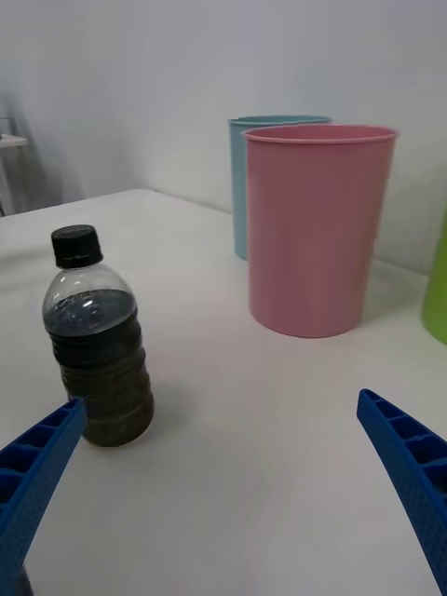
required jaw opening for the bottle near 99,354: 2.5 inches
